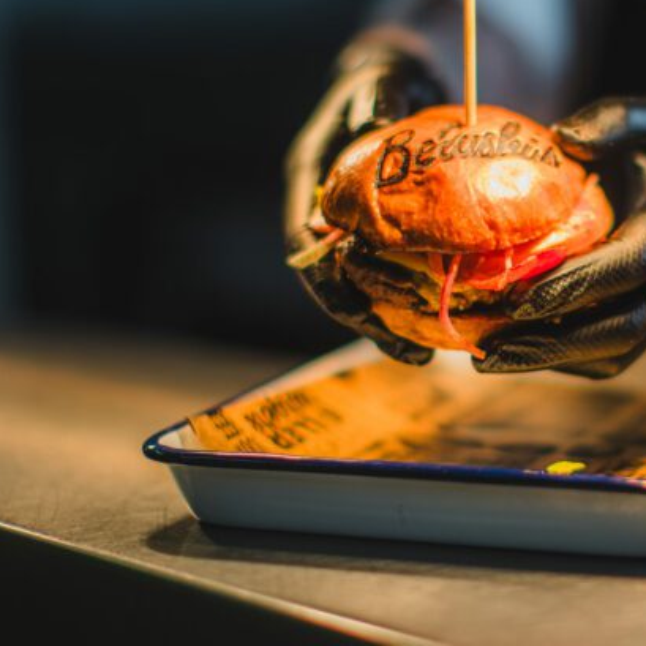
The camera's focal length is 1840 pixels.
Query: Tell me the distance from the camera to the spot at 419,184.
Result: 71.2 centimetres
Query: At what distance from the camera does the top bun seen at 454,184 appear?
Result: 70.7 centimetres
Query: the white enamel tray further than 140 centimetres from cam
Result: nope
Query: Range to the burger?
Result: 70.3 centimetres
Query: i need the depth for the wooden skewer
Result: 71.0 centimetres
Query: What's the range from the camera to the spot at 244,488?
Result: 70.1 centimetres
Query: How far from the spot at 419,184 is the white enamel tray seen at 518,490?
Result: 12.5 centimetres
